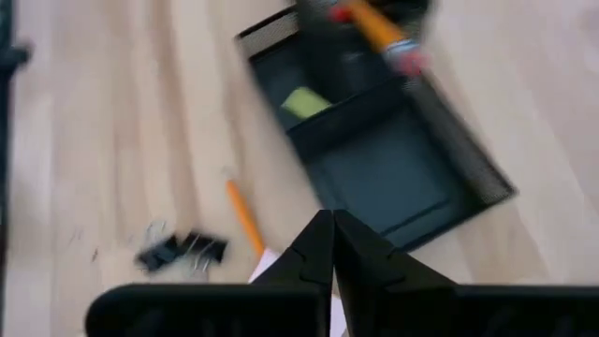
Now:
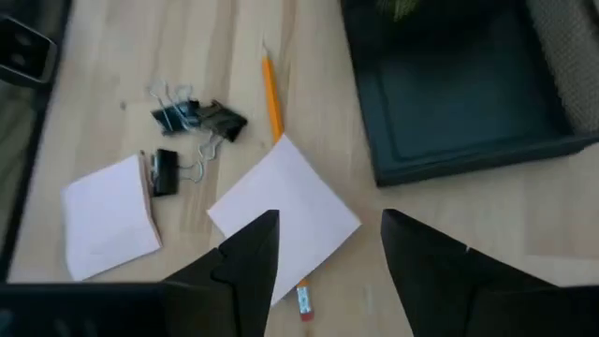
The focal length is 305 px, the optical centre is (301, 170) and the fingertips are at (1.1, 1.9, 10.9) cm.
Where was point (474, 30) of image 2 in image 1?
[385, 125]
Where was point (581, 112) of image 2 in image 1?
[478, 180]
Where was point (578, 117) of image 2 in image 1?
[478, 183]
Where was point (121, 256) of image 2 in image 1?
out of view
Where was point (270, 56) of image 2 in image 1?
[231, 179]
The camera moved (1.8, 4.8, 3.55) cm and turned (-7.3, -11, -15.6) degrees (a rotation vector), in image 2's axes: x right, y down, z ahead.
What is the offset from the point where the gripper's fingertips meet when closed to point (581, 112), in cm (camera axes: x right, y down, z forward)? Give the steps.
Match in image 1: (478, 180)
Lens distortion: small
Without the rotation = (478, 180) rotated by (7.3, 11, 15.6) degrees = (559, 203)
Disparity in y = 203 - 112 = 91 px
Pixels from centre = 203 - 170 = 33 px
Depth = (focal length * move down - pixels from centre * move ahead) / disparity = (305 * 4.8 - 33 * 3.55) / 91 = (1464 - 117.15) / 91 = 1346.85 / 91 = 14.8 cm
Right of the camera: about 13.8 cm
Down from the camera: about -2.8 cm
Offset = (right, down, depth) - fingertips = (13.8, -2.8, 14.8) - (1.1, 1.9, 10.9) = (12.7, -4.7, 3.9) cm
Between the fingers? no
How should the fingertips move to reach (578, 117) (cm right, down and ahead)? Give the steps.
Match in image 1: (478, 183)
Lens distortion: small
Without the rotation = (478, 183) rotated by (7.3, 11, 15.6) degrees = (558, 206)
Disparity in y = 206 - 117 = 89 px
Pixels from centre = 206 - 170 = 36 px
Depth = (focal length * move down - pixels from centre * move ahead) / disparity = (305 * 4.8 - 36 * 3.55) / 89 = (1464 - 127.8) / 89 = 1336.2 / 89 = 15.0 cm
Right of the camera: about 13.8 cm
Down from the camera: about -2.6 cm
Offset = (right, down, depth) - fingertips = (13.8, -2.6, 15.0) - (1.1, 1.9, 10.9) = (12.7, -4.5, 4.1) cm
Between the fingers? no
